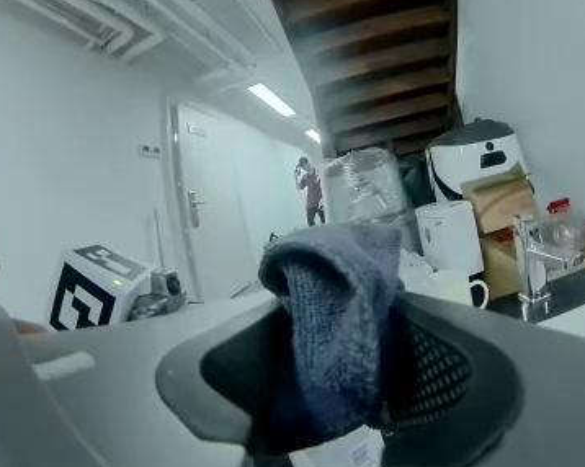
Q: dist the surface at 531,278 to the surface at 324,97?
A: 6.7 feet
Q: Depth to the surface at 142,56, please.
A: 5.6 feet
Q: Which is closer: the surface at 495,48, the surface at 138,43?
A: the surface at 495,48
Q: What's the z-distance of the surface at 227,245 from the camera?
A: 8.8 feet
Q: Now find how far the surface at 138,43 is from the surface at 227,245.
A: 6.6 feet
